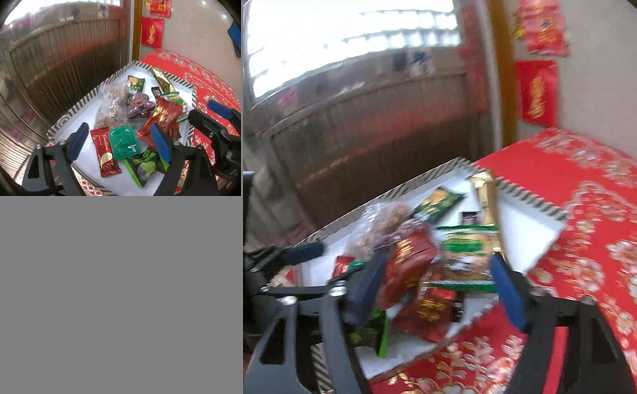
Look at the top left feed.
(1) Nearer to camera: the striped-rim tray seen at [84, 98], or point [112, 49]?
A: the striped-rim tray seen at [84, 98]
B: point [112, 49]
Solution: A: the striped-rim tray seen at [84, 98]
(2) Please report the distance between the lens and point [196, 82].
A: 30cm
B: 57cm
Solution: A: 30cm
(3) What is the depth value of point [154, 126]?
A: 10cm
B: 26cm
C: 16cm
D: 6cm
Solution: A: 10cm
